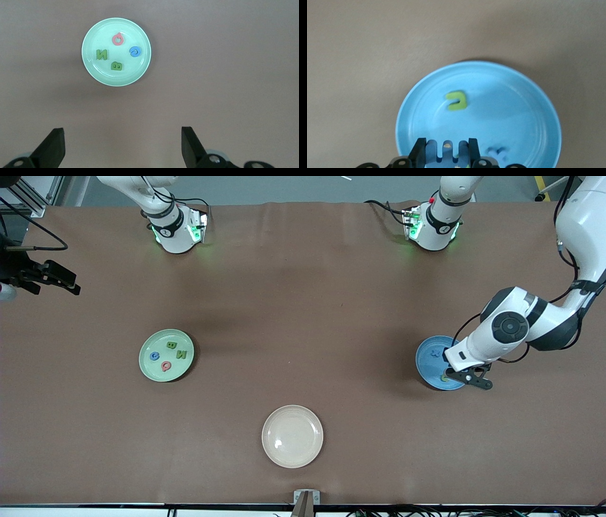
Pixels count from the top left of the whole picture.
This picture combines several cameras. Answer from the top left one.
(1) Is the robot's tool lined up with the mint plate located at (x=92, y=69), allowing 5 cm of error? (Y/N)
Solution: N
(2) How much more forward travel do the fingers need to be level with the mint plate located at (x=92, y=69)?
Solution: 42.0 cm
